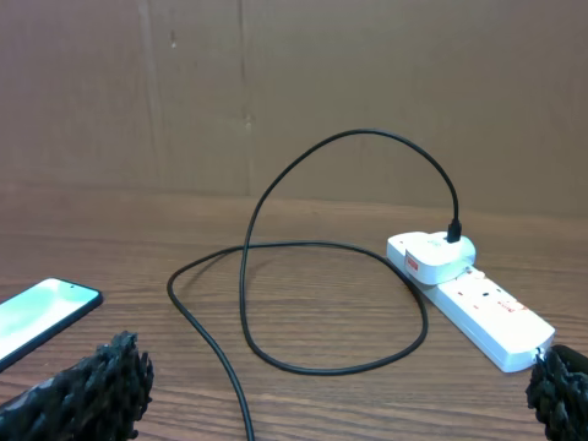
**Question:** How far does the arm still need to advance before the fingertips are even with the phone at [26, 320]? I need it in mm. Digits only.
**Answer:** 206

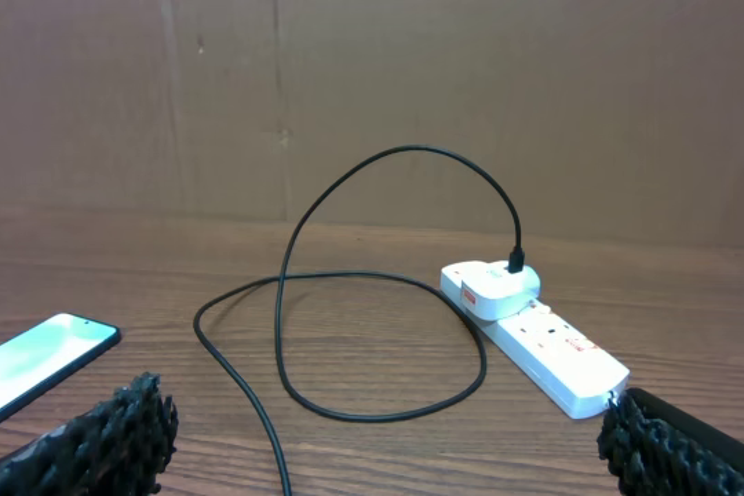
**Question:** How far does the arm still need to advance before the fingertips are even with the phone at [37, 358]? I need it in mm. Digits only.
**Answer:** 208

